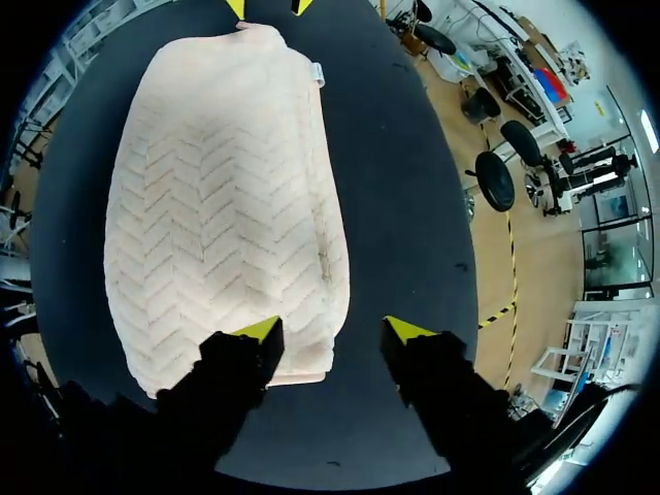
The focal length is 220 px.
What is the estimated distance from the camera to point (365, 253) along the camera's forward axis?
7.06 inches

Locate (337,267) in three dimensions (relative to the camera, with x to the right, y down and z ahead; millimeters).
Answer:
(2, 17, 169)

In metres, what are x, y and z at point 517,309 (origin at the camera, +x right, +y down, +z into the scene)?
(1.344, 0.476, 1.131)

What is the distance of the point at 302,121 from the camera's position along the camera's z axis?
172 millimetres

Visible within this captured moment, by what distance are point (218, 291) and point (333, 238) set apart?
0.098m

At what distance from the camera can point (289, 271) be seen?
158 mm

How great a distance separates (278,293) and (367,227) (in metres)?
0.090

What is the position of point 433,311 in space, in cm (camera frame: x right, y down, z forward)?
(9.6, 6.5, 19.1)

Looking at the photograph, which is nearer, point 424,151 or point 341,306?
point 341,306

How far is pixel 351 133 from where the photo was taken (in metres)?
0.191

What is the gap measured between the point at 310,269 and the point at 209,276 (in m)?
0.078

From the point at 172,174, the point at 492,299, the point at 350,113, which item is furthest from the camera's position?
the point at 492,299

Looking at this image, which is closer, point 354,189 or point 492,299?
point 354,189

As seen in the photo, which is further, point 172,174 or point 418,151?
point 418,151

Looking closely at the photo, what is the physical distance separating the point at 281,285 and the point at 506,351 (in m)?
1.764

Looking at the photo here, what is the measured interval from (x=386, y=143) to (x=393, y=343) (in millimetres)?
185

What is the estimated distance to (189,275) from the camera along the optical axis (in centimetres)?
13.8

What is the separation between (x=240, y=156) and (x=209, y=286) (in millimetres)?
106

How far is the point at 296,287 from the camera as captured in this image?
0.520 ft

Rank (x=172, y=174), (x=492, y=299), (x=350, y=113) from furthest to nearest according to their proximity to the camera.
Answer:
(x=492, y=299) → (x=350, y=113) → (x=172, y=174)

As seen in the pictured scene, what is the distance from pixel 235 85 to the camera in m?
0.153

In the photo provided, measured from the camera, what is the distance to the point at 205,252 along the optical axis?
0.143 m

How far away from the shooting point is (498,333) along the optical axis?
1072 millimetres
